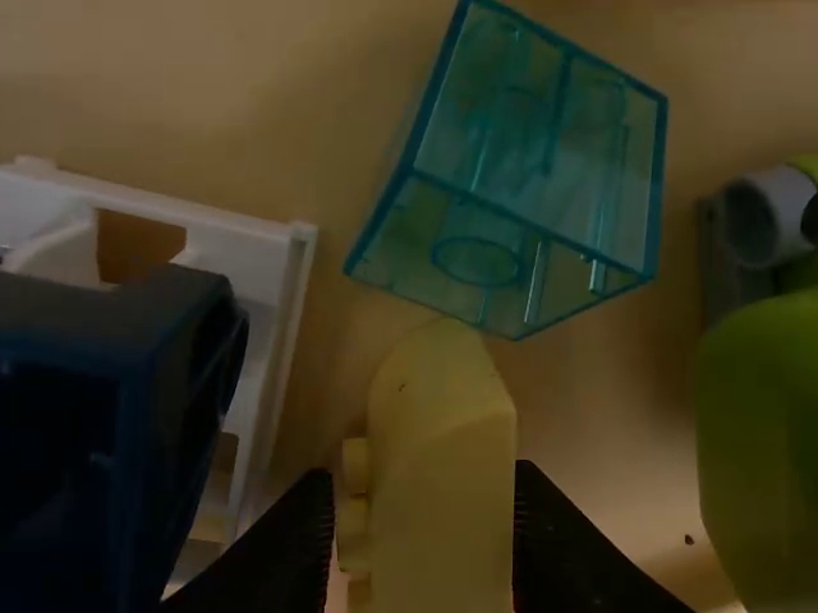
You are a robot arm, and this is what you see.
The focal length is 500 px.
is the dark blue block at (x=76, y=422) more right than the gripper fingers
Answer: no
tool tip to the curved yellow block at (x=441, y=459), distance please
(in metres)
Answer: 0.032 metres
